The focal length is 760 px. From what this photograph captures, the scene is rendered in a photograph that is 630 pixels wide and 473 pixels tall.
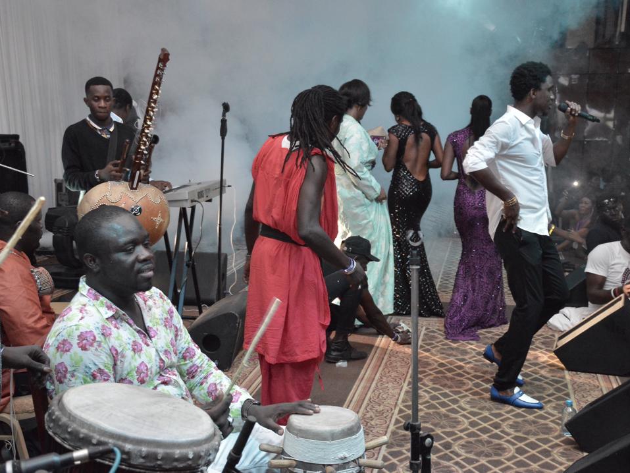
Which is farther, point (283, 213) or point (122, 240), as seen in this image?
point (283, 213)

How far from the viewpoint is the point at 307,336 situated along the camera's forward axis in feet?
11.4

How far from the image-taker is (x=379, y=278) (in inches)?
242

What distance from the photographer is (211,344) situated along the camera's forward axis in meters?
4.64

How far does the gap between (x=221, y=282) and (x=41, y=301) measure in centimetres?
278

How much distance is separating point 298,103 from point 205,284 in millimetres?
3192

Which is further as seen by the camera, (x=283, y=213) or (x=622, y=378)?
(x=622, y=378)

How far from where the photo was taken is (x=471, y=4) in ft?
30.9

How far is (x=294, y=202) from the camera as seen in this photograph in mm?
3310

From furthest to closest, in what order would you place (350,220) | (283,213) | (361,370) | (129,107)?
(129,107), (350,220), (361,370), (283,213)

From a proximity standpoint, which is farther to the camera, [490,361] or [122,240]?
[490,361]

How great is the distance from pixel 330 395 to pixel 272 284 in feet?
4.70

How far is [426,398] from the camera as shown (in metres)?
4.54

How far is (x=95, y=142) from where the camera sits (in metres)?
5.33

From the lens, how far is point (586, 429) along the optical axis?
3734 mm

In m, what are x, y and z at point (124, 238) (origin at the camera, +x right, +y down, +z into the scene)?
(-0.61, 0.01, 2.41)

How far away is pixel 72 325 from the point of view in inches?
89.3

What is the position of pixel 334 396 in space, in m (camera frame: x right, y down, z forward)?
(0.12, 0.97, 4.58)

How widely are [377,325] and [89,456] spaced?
4.22 metres

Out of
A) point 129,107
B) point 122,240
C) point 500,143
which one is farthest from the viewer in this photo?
point 129,107

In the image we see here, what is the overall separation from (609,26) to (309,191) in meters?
7.11

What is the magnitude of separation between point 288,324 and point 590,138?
23.4 feet

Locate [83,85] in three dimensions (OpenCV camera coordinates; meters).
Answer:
(-2.82, -1.84, 9.27)
